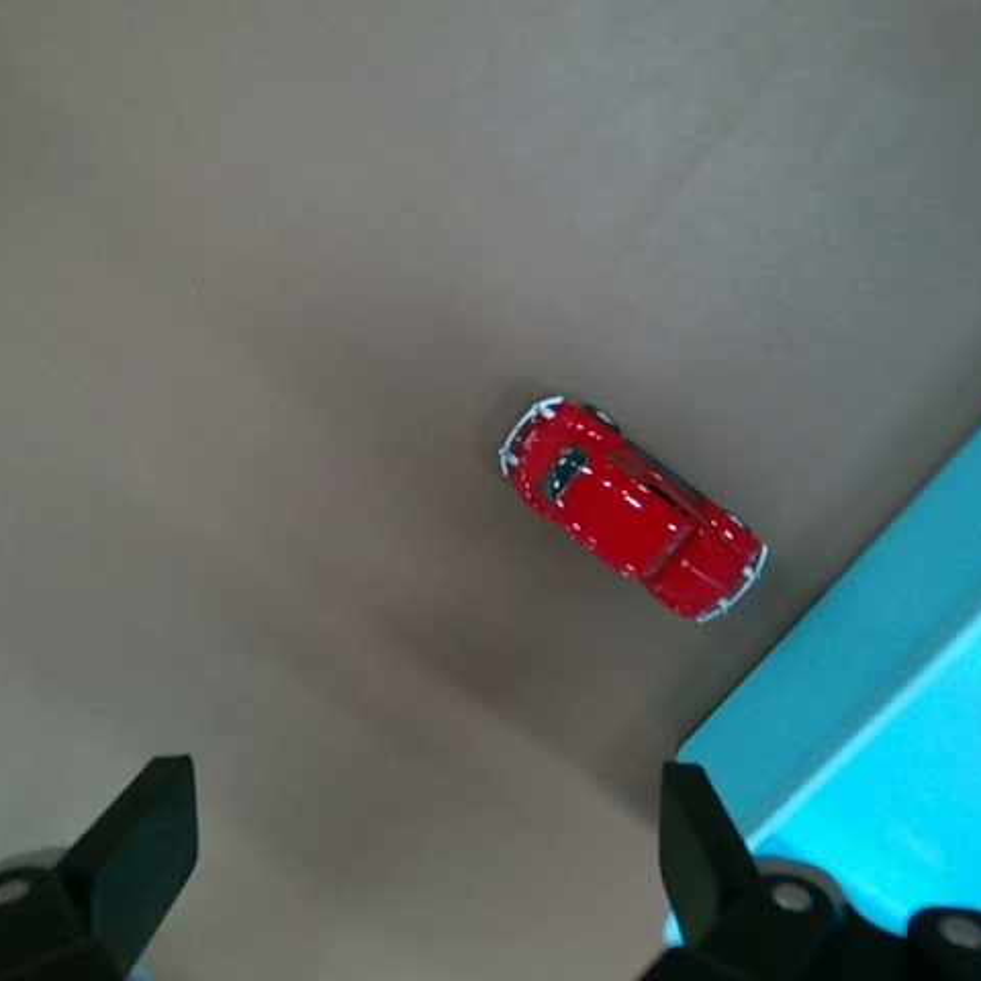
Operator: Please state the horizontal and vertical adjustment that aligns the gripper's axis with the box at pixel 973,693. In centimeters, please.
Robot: right by 22.2 centimeters, down by 4.7 centimeters
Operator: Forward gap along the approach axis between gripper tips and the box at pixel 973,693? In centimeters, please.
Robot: 16.8 centimeters
